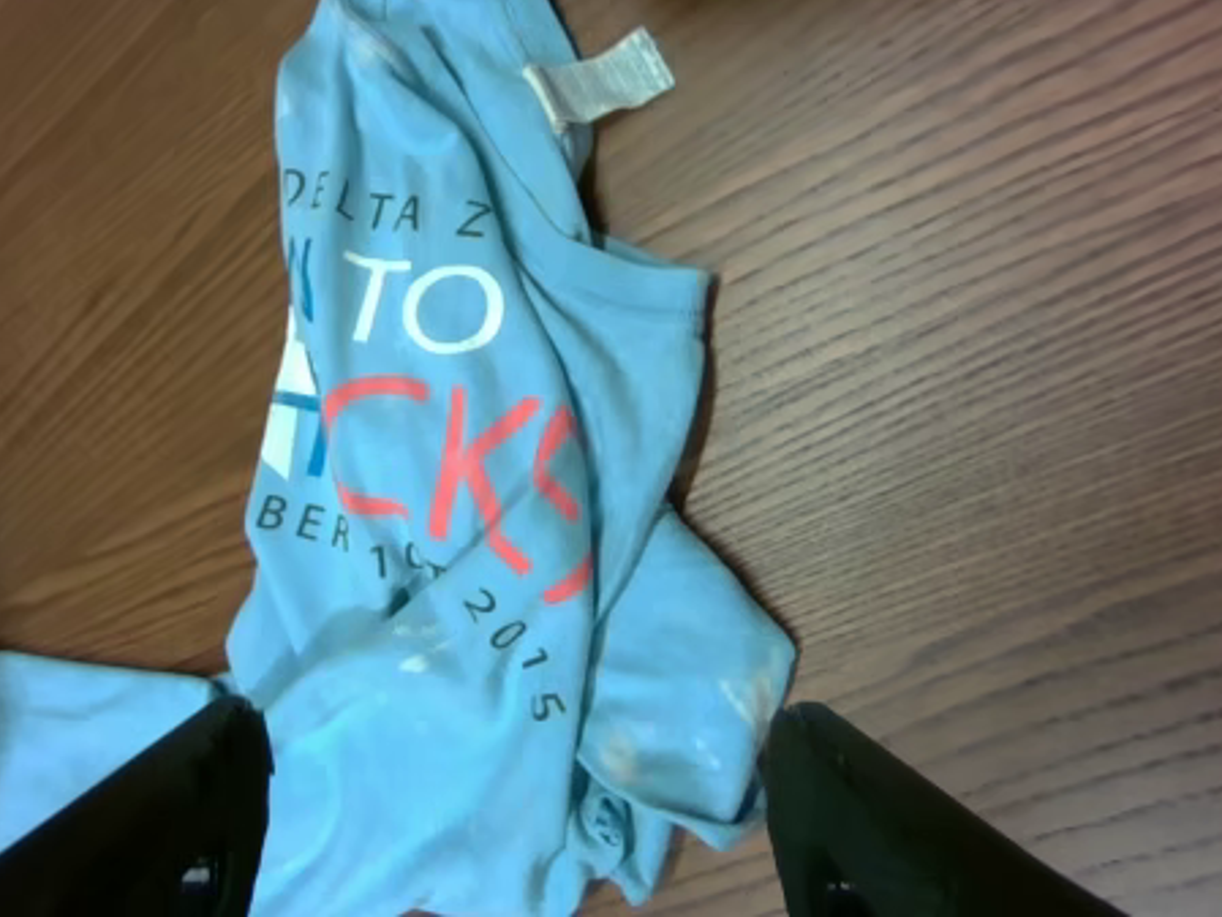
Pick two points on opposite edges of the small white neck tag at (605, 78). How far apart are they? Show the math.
True span ≈ 4.7 cm
Edges: (541, 100), (662, 59)
Span in the image = √((662 − 541)² + (100 − 59)²) = 128 px
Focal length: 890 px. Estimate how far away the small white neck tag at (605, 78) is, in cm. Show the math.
Depth = focal length × true span / span in the image = 890 × 4.7 / 128 = 32.7 cm
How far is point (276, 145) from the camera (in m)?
0.36
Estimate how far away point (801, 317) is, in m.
0.30
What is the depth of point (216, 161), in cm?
41.3
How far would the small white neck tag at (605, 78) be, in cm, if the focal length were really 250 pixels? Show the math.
Depth = focal length × true span / span in the image = 250 × 4.7 / 128 = 9.2 cm
